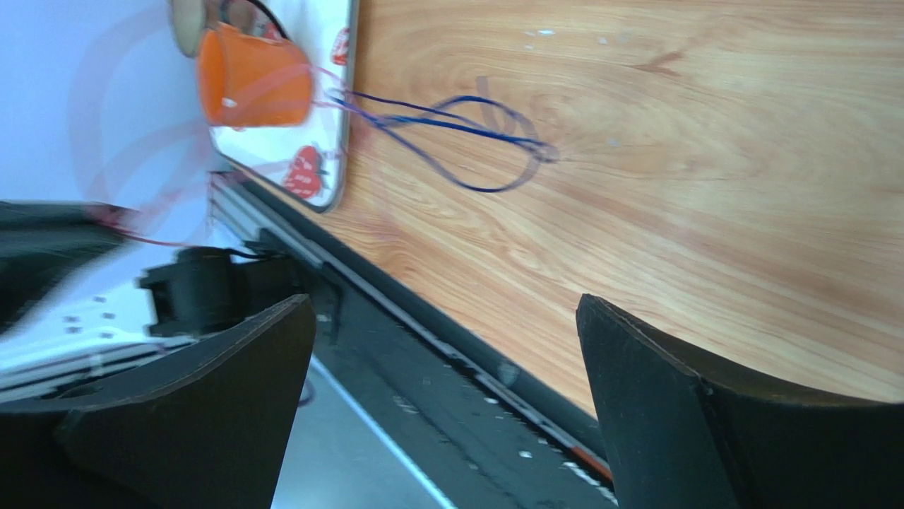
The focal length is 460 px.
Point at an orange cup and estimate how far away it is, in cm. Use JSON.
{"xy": [256, 82], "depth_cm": 41.8}
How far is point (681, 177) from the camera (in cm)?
22.6
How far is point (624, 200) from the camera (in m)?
0.249
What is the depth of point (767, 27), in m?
0.193
